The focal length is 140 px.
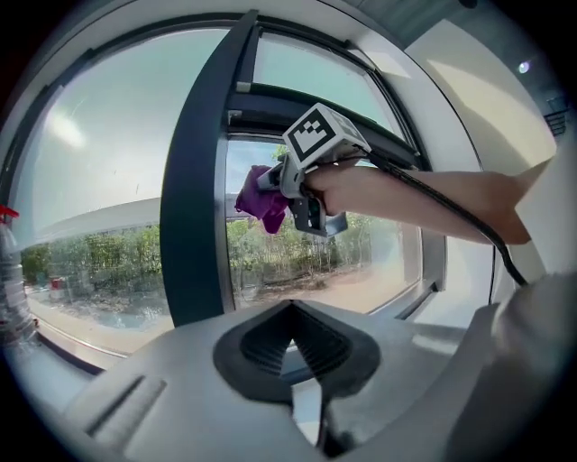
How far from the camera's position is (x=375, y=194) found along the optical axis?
0.457ft

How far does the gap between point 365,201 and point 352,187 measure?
0.02 meters

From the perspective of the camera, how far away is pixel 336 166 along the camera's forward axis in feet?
0.52

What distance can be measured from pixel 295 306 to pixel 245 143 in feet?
1.31

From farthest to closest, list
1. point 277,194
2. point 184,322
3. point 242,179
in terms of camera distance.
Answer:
point 242,179 > point 277,194 > point 184,322

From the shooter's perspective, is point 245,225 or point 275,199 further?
point 245,225

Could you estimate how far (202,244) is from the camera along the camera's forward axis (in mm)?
151

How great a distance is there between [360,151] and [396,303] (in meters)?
0.57

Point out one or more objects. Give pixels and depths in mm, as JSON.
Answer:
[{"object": "cloth", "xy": [261, 199], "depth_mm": 254}]

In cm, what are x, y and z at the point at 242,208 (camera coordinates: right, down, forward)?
(-10.3, -5.1, 27.4)

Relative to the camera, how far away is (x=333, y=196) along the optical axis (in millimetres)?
168

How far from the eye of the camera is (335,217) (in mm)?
196

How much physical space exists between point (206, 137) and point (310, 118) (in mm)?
150

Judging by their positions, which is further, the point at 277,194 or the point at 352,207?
the point at 277,194

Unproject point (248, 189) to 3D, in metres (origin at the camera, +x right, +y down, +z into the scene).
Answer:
(-0.086, -0.089, 0.262)

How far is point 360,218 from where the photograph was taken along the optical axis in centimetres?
50.4

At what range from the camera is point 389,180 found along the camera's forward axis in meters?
0.13

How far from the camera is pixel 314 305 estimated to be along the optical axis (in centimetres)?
9.3
